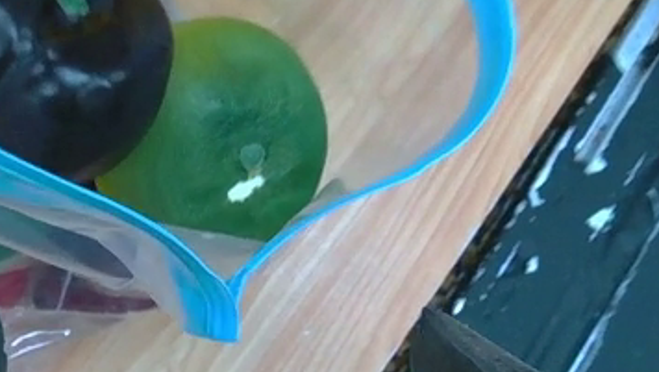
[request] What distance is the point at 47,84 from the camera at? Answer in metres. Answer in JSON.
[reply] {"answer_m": 0.166}
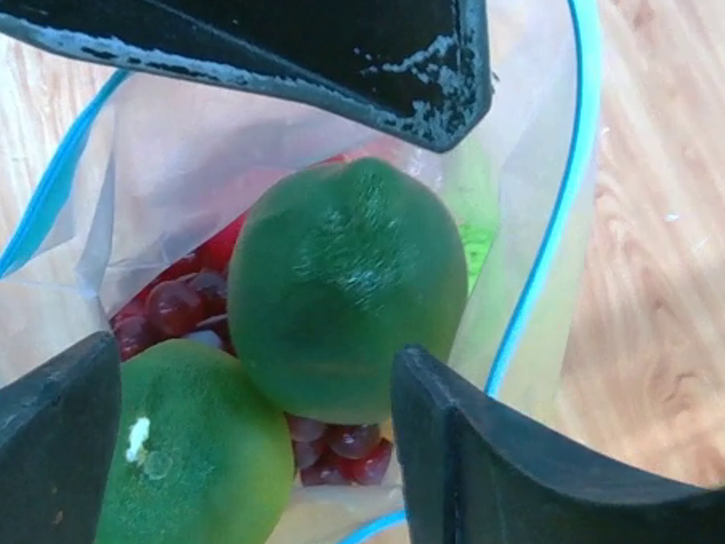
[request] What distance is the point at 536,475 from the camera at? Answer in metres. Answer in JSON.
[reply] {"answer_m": 0.077}
